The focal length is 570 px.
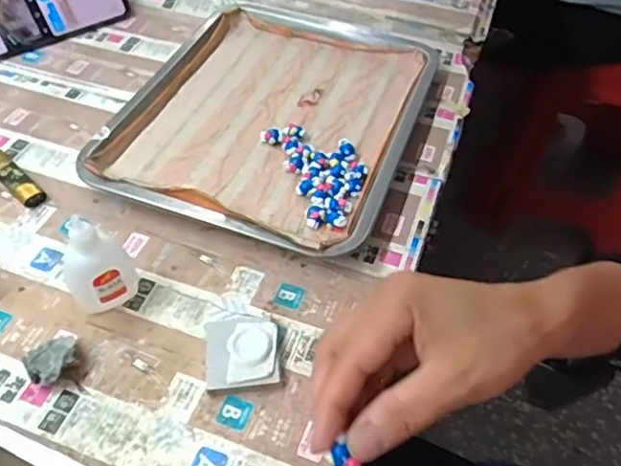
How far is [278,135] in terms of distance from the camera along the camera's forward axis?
529mm

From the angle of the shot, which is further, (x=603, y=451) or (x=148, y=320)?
(x=603, y=451)

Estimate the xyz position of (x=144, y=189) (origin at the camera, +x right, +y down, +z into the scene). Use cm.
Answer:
(-13.6, -3.6, 46.6)

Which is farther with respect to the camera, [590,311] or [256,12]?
[256,12]

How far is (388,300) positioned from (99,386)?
222mm

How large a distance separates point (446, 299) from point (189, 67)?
427mm

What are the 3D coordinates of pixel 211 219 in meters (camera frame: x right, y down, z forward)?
(-0.078, -0.011, 0.452)

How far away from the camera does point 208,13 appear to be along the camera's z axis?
2.147 ft

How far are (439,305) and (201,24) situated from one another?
1.629 ft

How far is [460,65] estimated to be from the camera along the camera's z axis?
0.60 meters

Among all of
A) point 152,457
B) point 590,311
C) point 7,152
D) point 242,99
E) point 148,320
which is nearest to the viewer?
point 590,311

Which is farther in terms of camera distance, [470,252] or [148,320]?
[470,252]

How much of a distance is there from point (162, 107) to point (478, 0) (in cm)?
37.7

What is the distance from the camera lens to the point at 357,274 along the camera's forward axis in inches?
17.58

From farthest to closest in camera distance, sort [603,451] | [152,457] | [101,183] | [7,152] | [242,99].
1. [603,451]
2. [242,99]
3. [7,152]
4. [101,183]
5. [152,457]

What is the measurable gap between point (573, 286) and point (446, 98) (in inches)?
12.44

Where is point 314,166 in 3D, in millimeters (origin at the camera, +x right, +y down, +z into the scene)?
(4, -59, 500)

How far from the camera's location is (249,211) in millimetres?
485

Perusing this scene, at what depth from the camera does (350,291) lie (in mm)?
436

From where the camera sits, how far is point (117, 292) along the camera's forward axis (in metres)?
0.41

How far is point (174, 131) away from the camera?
0.54m

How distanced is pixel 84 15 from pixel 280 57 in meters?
0.23

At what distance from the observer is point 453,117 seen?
1.820 ft
